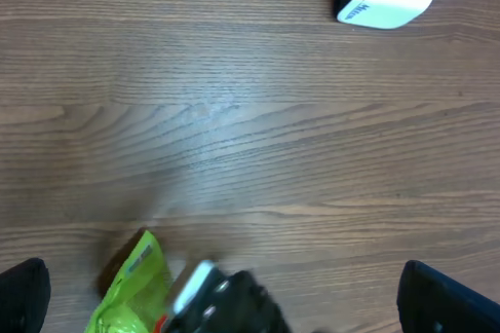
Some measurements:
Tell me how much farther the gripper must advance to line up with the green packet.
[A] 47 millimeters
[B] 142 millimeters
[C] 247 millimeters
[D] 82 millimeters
B
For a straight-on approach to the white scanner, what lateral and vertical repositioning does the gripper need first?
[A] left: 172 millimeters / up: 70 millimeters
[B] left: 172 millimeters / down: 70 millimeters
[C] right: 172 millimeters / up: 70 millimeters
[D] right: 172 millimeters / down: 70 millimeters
C
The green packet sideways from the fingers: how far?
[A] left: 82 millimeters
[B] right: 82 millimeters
A
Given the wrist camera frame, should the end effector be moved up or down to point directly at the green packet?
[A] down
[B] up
A
